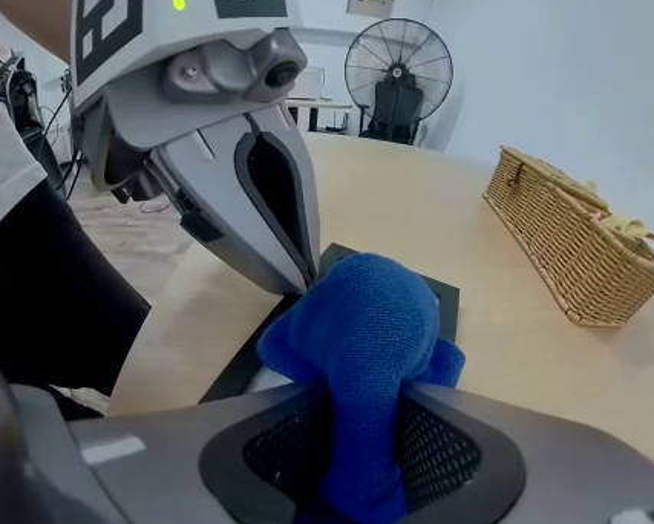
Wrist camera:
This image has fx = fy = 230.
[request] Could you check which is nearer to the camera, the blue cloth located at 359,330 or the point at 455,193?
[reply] the blue cloth located at 359,330
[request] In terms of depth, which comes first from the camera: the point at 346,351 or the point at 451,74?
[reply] the point at 346,351
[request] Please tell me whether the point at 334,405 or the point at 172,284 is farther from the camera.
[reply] the point at 172,284
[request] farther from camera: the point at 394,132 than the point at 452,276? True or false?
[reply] true
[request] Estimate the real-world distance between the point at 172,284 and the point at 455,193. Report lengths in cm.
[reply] 40.6 cm
